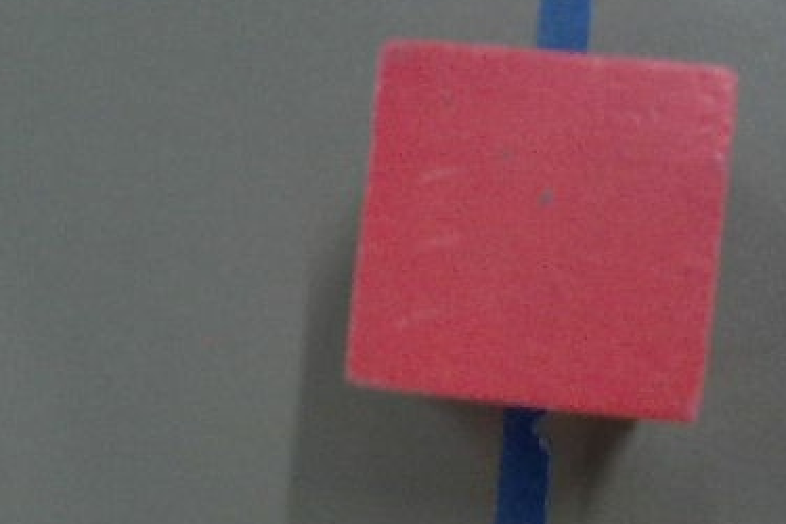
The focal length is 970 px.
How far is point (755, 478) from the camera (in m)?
0.184
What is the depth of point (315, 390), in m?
0.190
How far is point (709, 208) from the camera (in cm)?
13.5
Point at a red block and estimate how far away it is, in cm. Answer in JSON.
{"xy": [541, 244], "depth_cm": 13.6}
